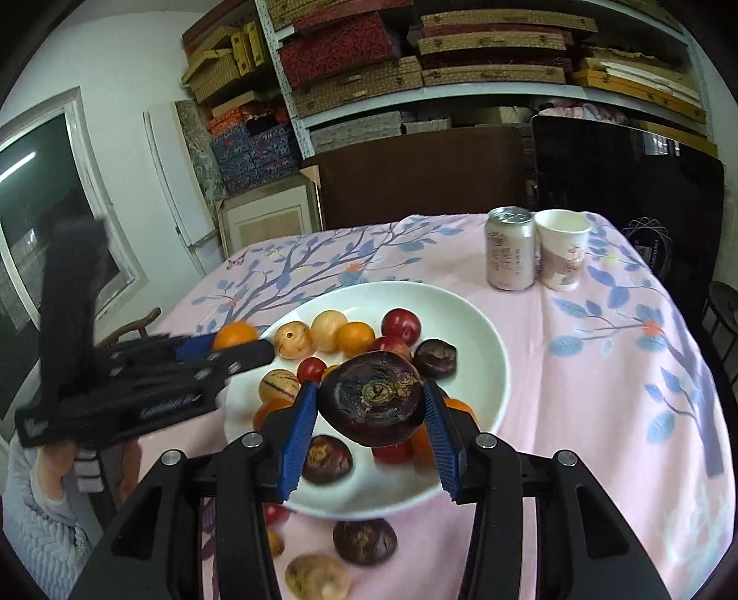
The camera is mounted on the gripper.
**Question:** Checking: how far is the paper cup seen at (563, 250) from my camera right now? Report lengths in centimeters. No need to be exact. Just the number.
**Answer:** 26

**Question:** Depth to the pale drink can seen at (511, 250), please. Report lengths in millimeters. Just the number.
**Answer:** 284

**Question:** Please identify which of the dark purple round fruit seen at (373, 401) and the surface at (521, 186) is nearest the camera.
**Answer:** dark purple round fruit seen at (373, 401)

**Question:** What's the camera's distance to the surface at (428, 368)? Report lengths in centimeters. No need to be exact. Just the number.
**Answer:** 23

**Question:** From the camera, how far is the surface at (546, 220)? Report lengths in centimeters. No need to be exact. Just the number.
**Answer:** 29

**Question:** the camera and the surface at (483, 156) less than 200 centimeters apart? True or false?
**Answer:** true

